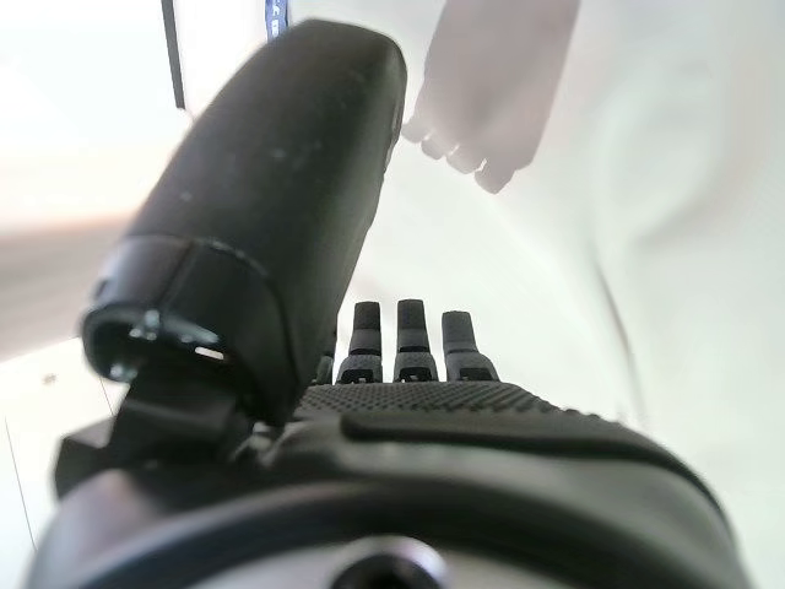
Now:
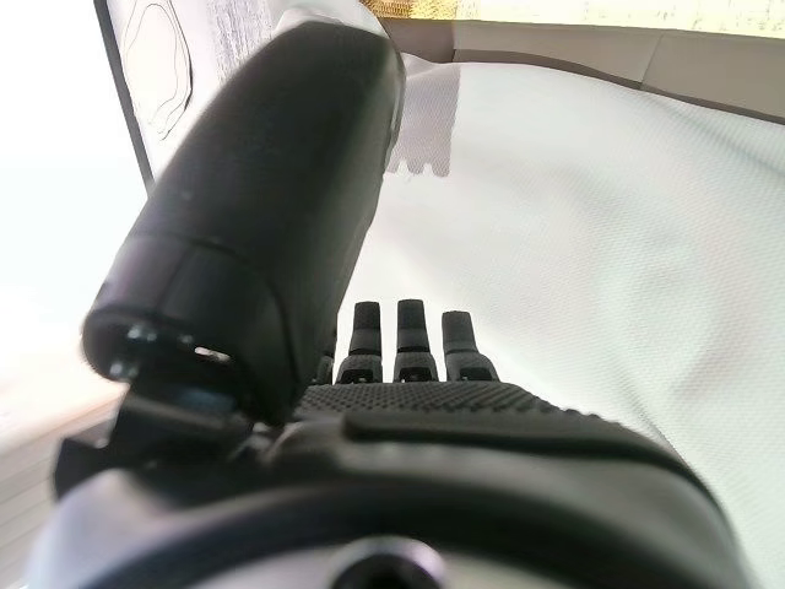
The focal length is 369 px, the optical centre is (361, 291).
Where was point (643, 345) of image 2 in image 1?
[621, 186]
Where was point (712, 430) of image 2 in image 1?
[655, 282]
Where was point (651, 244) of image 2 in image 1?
[678, 70]
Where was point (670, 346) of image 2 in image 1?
[649, 189]
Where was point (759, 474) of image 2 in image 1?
[687, 333]
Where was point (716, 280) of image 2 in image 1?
[732, 119]
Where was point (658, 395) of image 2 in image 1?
[614, 242]
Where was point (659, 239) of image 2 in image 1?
[688, 65]
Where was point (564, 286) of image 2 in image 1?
[564, 110]
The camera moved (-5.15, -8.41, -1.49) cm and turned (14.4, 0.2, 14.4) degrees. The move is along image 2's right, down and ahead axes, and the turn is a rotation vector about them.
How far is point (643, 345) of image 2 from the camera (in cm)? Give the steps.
Match in image 1: (621, 186)
Lens distortion: small
With the camera's turn undone = (621, 186) rotated by (-14.4, -0.2, -14.4) degrees = (583, 224)
Parallax in y = 224 - 345 = -121 px
Pixels from centre = 224 - 291 = -67 px
Depth = (focal length * move down - pixels from centre * move ahead) / parallax = (369 * (-8.41) - (-67) * (-1.49)) / (-121) = (-3103.29 - 99.83) / (-121) = -3203.12 / (-121) = 26.5 cm
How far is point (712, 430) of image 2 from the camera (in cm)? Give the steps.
Match in image 1: (655, 282)
Lens distortion: small
With the camera's turn undone = (655, 282) rotated by (-14.4, -0.2, -14.4) degrees = (653, 301)
Parallax in y = 301 - 430 = -129 px
Pixels from centre = 301 - 291 = 10 px
Depth = (focal length * move down - pixels from centre * move ahead) / parallax = (369 * (-8.41) - 10 * (-1.49)) / (-129) = (-3103.29 - (-14.9)) / (-129) = -3088.39 / (-129) = 23.9 cm
